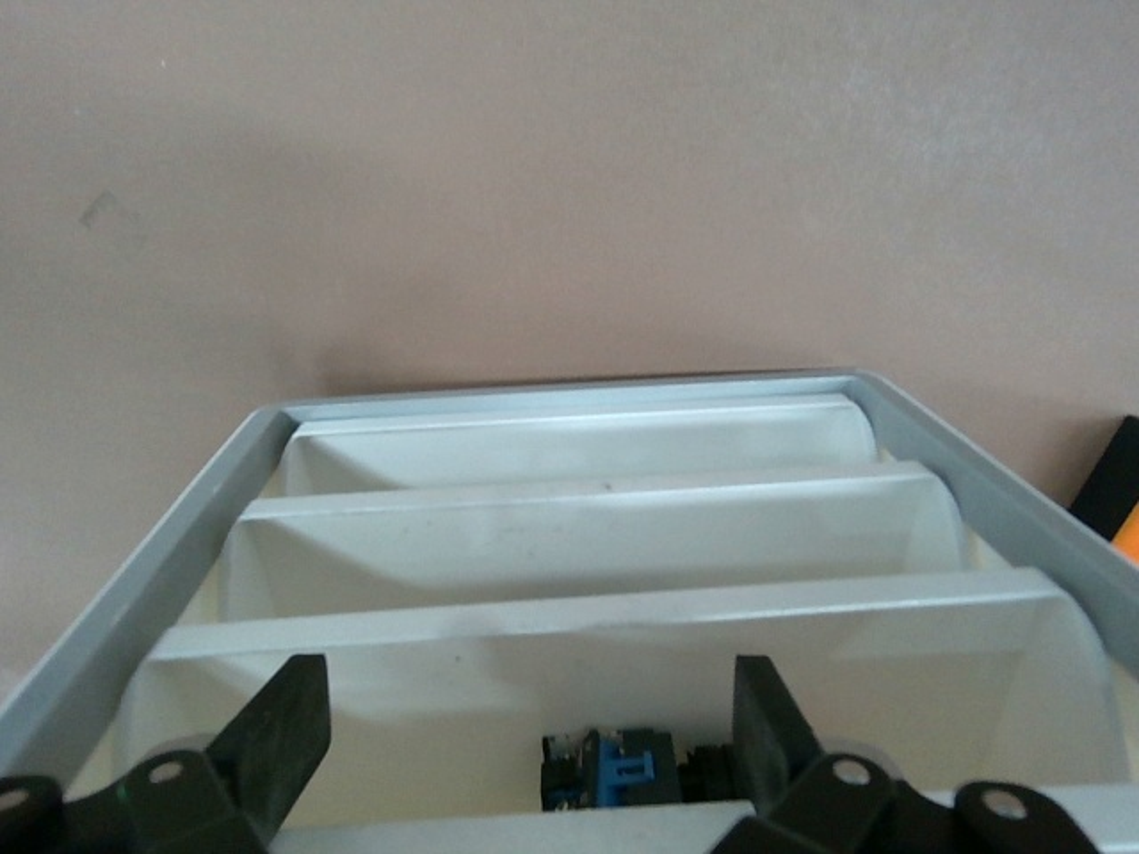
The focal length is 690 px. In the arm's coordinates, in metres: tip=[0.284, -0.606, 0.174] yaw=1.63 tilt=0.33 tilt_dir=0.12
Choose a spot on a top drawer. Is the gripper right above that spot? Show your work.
Top drawer: at (516, 685)
Going straight down, the gripper lands at: (534, 632)
Offset right in the picture ≈ -0.006 m
Offset up in the picture ≈ -0.021 m
Picture right, in the arm's axes = (cos(yaw), sin(yaw)) = (cos(1.63), sin(1.63)) = (-0.059, 0.998)
Picture up, in the arm's axes = (-sin(yaw), cos(yaw)) = (-0.998, -0.059)
Move = offset right × picture right + offset up × picture up = -0.006 × (-0.059, 0.998) + (-0.021) × (-0.998, -0.059) = (0.021, -0.005) m
Goal = tip + move = (0.284, -0.606) + (0.021, -0.005) = (0.305, -0.611) m
Length of the move = √(0.021² + (-0.005)²) = 0.022 m
Lined up (within 0.02 m)? 0.022 ≥ 0.02, so no
